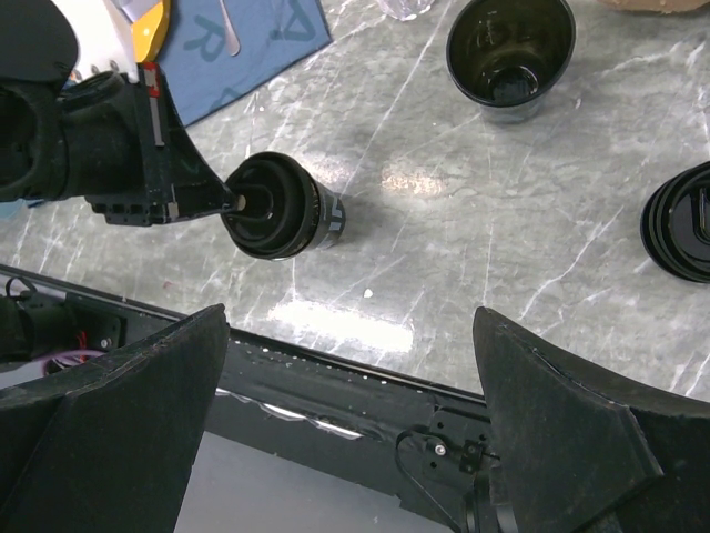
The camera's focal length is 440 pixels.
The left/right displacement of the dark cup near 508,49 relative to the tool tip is 130 mm right.
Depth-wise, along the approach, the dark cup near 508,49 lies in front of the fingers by 307 mm.
